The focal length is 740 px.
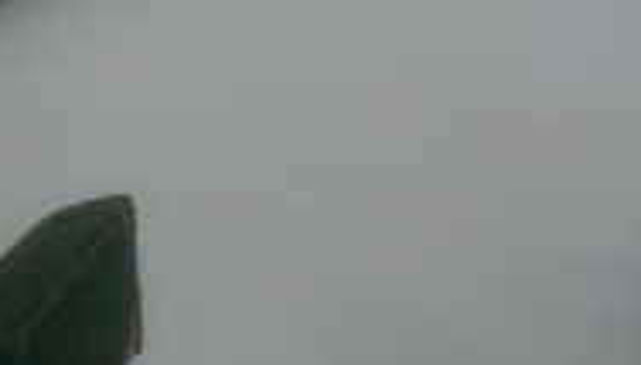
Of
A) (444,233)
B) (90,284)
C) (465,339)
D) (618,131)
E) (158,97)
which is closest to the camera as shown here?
(90,284)

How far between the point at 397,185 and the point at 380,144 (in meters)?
0.021

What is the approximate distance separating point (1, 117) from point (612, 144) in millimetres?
235

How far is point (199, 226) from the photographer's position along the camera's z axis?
24.9cm

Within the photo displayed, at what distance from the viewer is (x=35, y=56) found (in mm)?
329

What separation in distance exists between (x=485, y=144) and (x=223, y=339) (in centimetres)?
11.6

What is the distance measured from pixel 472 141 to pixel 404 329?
0.084 meters

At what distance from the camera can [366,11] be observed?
0.332 metres

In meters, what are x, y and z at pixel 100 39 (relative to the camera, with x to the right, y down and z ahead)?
(-0.098, -0.064, 0.333)

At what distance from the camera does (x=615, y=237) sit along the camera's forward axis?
0.756 feet

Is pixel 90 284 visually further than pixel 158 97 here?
No

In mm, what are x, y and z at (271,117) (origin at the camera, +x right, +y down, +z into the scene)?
(-19, -25, 286)

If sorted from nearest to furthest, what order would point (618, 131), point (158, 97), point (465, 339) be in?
point (465, 339), point (618, 131), point (158, 97)

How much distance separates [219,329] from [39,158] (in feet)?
0.365

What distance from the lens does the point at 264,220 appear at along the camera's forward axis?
24.9cm

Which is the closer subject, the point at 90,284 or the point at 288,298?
the point at 90,284

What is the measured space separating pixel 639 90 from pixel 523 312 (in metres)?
0.114

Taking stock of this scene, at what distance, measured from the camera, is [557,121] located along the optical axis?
0.271 m

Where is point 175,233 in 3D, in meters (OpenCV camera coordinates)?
(-0.048, 0.017, 0.248)

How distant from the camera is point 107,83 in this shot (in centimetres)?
31.0

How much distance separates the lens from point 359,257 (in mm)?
234

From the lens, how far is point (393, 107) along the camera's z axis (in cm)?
28.4

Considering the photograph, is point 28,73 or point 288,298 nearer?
point 288,298
